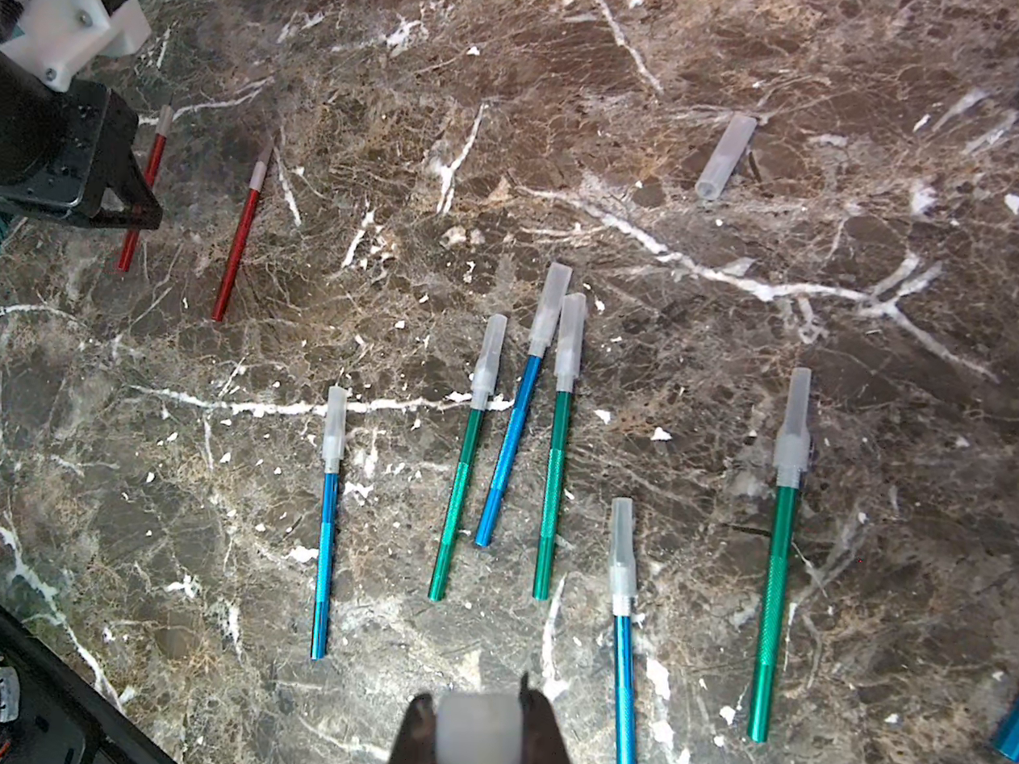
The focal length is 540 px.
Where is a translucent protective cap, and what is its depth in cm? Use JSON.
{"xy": [544, 325], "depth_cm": 28.1}
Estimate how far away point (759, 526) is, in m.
0.233
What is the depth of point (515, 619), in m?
0.264
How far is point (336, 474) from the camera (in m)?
0.315
